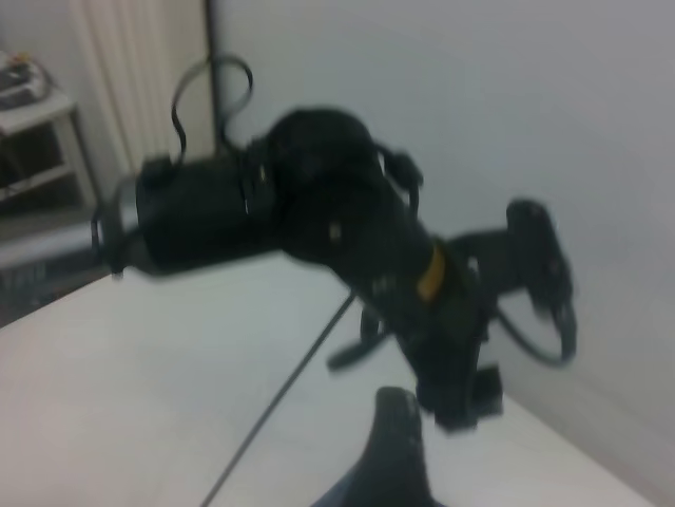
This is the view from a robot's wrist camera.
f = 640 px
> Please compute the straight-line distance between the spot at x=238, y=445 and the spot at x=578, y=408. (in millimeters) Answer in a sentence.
The segment joining the spot at x=238, y=445 and the spot at x=578, y=408 has a length of 456 mm.
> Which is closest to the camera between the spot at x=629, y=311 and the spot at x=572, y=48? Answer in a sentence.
Checking the spot at x=629, y=311 against the spot at x=572, y=48, the one with less depth is the spot at x=572, y=48.
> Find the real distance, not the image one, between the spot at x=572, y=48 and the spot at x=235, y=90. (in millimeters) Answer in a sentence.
The real-world distance between the spot at x=572, y=48 and the spot at x=235, y=90 is approximately 619 mm.
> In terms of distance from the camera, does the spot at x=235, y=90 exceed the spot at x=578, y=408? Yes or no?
yes
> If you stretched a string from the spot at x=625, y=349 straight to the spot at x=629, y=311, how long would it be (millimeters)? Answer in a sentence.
Between the spot at x=625, y=349 and the spot at x=629, y=311, the distance is 57 mm.
